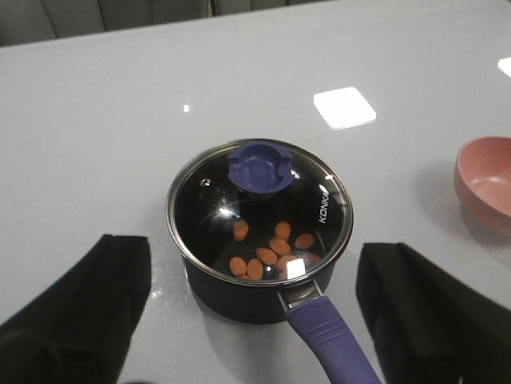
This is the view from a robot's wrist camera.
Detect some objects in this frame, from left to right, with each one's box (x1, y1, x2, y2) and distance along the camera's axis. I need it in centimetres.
1. glass pot lid: [167, 139, 353, 286], 43.2 cm
2. orange oval piece: [229, 256, 247, 277], 41.1 cm
3. orange oval piece: [232, 218, 249, 242], 43.7 cm
4. orange oval piece: [247, 258, 263, 280], 40.6 cm
5. orange oval piece: [256, 247, 278, 266], 41.6 cm
6. orange oval piece: [269, 238, 291, 256], 42.2 cm
7. orange oval piece: [275, 221, 291, 242], 43.7 cm
8. orange oval piece: [275, 254, 297, 272], 40.8 cm
9. orange oval piece: [295, 233, 315, 250], 42.9 cm
10. pink bowl: [454, 137, 511, 234], 48.8 cm

